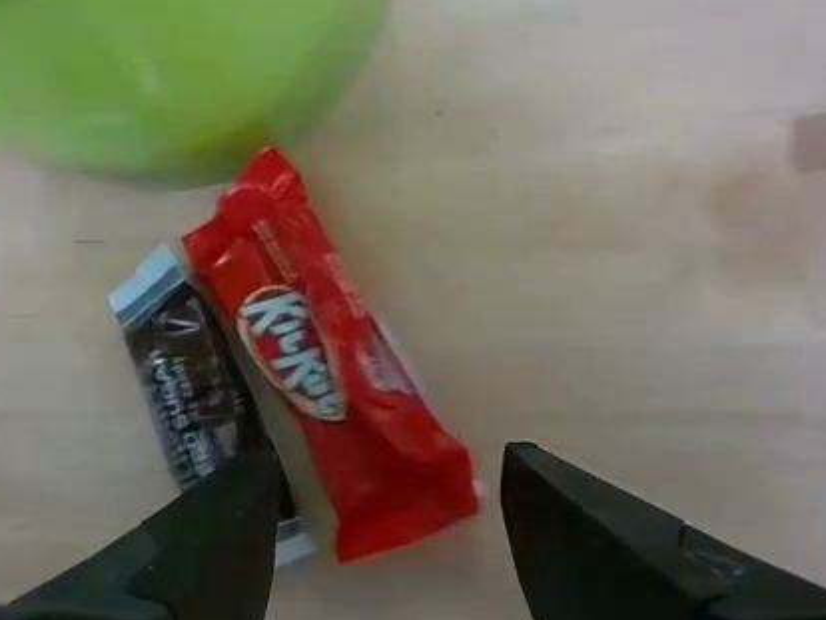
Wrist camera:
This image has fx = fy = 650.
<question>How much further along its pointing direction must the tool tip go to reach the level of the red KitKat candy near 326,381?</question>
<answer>3.2 cm.</answer>
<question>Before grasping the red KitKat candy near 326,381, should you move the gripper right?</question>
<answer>no</answer>
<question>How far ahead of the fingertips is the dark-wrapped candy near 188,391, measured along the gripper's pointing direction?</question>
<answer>About 4.4 cm.</answer>
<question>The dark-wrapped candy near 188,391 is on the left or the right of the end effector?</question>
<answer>Left, as far as I can tell.</answer>
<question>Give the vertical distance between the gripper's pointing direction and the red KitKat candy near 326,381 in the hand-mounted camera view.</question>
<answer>0.3 cm up relative to the gripper axis.</answer>
